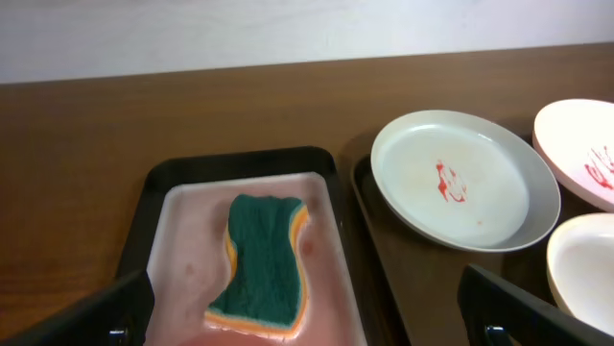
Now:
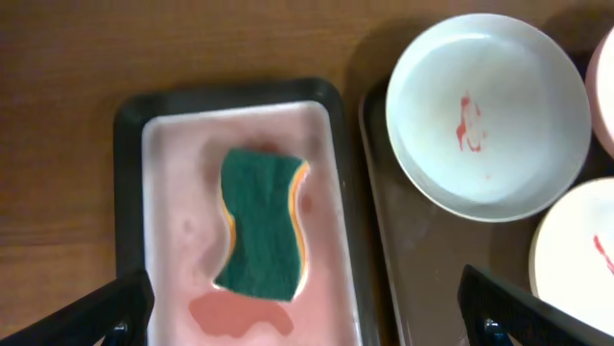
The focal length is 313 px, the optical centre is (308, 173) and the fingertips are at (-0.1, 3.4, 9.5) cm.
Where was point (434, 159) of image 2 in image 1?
[423, 209]
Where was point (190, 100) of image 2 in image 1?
[209, 167]
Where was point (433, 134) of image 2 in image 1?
[417, 189]
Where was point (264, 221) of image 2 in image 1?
[265, 250]
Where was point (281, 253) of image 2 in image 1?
[281, 279]
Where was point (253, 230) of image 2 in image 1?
[254, 256]
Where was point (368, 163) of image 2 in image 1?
[363, 213]
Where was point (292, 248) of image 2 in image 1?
[291, 273]
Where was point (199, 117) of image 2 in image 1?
[215, 185]
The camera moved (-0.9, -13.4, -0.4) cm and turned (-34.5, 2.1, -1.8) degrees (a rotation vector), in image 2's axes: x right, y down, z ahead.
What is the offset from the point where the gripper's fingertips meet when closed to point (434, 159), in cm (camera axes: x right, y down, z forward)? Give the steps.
Match in image 1: (423, 209)
Lens distortion: small
Without the rotation = (423, 209) rotated by (34.5, -2.1, 1.8) degrees = (425, 12)
Disparity in y = 12 − 159 = -147 px
Pixels from centre = 12 − 173 = -161 px
Depth = (focal length × move down − pixels from centre × move ahead) / disparity = (313 × (-13.4) − (-161) × (-0.4)) / (-147) = (-4194.2 − 64.4) / (-147) = -4258.6 / (-147) = 29.0 cm
Right of the camera = (x − centre x) × depth / focal length = (434 − 308) × 29.0 / 313 = 11.7 cm
Down from the camera = (y − centre y) × depth / focal length = (159 − 173) × 29.0 / 313 = -1.3 cm
From the fingertips = (right, down, depth) − fingertips = (11.7, -1.3, 29.0) − (-0.1, 3.4, 9.5) = (11.8, -4.7, 19.5) cm
Would the fingertips close on that exact spot? no
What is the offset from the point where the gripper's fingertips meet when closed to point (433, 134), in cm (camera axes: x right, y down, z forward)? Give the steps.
Match in image 1: (417, 189)
Lens distortion: small
Without the rotation = (417, 189) rotated by (34.5, -2.1, 1.8) degrees = (424, -14)
Disparity in y = -14 − 134 = -148 px
Pixels from centre = -14 − 173 = -187 px
Depth = (focal length × move down − pixels from centre × move ahead) / disparity = (313 × (-13.4) − (-187) × (-0.4)) / (-148) = (-4194.2 − 74.8) / (-148) = -4269 / (-148) = 28.8 cm
Right of the camera = (x − centre x) × depth / focal length = (433 − 308) × 28.8 / 313 = 11.5 cm
Down from the camera = (y − centre y) × depth / focal length = (134 − 173) × 28.8 / 313 = -3.6 cm
From the fingertips = (right, down, depth) − fingertips = (11.5, -3.6, 28.8) − (-0.1, 3.4, 9.5) = (11.6, -7.0, 19.3) cm
Would the fingertips close on that exact spot? no
